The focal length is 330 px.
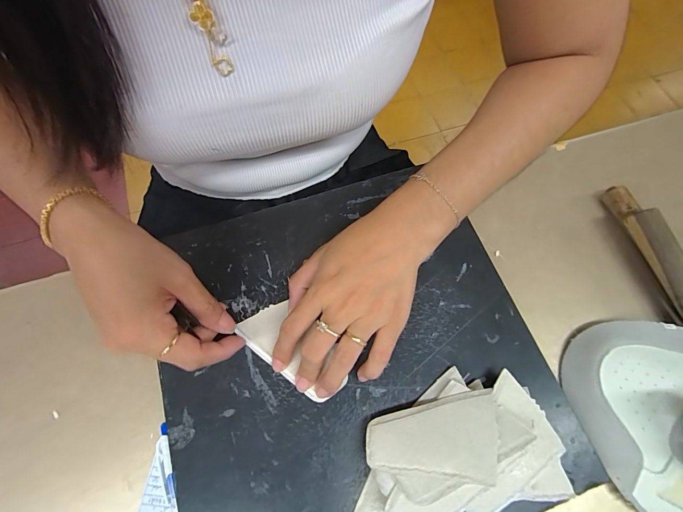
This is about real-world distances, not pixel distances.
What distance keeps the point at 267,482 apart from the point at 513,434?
0.177 metres

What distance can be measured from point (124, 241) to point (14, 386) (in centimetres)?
19.4

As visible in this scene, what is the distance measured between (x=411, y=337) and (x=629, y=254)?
25.0 cm

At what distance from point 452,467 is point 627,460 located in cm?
14.7

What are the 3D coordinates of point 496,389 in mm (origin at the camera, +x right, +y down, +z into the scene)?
(116, 100, 248)

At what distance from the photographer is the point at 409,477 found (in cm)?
22.1

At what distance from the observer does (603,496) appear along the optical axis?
25.8 cm

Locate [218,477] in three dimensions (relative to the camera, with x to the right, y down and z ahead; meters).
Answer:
(-0.090, 0.161, 0.240)

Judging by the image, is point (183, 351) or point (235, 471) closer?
point (183, 351)

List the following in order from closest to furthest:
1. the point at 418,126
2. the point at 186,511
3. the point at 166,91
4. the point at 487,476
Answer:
the point at 166,91
the point at 487,476
the point at 186,511
the point at 418,126

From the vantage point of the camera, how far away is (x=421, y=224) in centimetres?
24.6

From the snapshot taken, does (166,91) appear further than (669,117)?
No

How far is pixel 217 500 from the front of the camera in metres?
0.235

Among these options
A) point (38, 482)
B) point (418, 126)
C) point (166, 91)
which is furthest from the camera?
point (418, 126)

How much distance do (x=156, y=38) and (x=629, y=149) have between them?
490 mm

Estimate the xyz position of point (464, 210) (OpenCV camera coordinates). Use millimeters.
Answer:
(94, -35, 253)

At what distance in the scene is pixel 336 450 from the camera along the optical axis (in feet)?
0.816

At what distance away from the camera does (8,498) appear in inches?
10.07

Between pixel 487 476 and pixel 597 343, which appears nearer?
pixel 487 476

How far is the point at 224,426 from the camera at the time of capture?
0.832ft

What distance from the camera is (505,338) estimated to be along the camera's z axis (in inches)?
11.08

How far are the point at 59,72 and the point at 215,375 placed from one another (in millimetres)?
215

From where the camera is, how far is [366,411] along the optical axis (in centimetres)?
25.9
